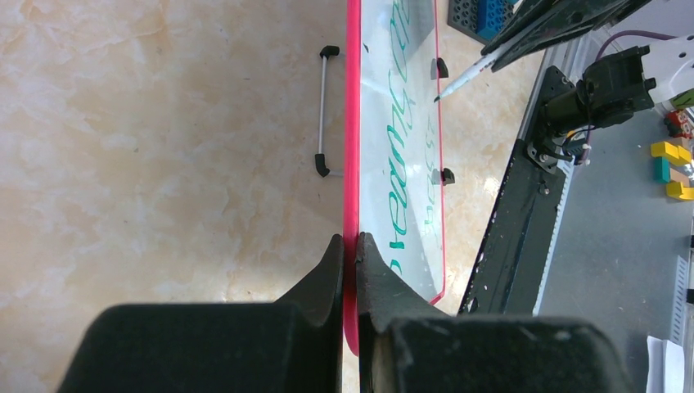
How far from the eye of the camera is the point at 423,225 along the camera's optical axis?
294 mm

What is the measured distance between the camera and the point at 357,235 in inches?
5.41

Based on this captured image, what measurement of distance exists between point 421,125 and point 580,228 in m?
0.441

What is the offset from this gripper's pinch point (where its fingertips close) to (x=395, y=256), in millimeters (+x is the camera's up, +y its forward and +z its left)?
(-15, 54, -24)

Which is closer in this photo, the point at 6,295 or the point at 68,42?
the point at 6,295

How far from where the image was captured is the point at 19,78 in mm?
286

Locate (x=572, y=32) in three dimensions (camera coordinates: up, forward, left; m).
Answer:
(0.133, 0.284, -0.178)

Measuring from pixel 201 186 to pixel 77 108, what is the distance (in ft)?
0.392

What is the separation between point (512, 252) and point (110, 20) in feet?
1.787

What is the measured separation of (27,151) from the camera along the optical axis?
280 mm

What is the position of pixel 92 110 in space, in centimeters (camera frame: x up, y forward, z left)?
(7.5, 30.5, 22.7)

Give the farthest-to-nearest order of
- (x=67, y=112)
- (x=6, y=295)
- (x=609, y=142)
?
(x=609, y=142) > (x=67, y=112) > (x=6, y=295)

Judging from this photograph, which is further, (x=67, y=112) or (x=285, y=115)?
(x=285, y=115)

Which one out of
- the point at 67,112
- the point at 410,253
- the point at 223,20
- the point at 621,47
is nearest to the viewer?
the point at 410,253

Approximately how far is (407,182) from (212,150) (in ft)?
0.678

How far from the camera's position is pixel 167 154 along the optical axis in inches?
12.82

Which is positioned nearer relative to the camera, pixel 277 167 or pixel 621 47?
pixel 277 167

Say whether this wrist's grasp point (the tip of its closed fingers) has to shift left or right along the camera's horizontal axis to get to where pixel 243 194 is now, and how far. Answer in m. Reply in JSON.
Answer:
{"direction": "left", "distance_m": 0.109}

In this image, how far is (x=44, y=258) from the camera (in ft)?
0.899

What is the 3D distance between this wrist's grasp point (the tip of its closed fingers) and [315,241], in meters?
0.232

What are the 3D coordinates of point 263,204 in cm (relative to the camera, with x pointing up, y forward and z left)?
(-0.8, 35.8, 9.1)

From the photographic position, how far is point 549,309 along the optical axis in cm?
51.8

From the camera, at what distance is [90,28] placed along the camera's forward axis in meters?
0.315

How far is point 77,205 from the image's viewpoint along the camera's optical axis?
0.289 metres

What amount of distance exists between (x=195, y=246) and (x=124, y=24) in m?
0.219

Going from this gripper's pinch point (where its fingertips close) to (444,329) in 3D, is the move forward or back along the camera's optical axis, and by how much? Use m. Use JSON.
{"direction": "back", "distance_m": 0.117}

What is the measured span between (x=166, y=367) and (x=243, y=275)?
0.326 metres
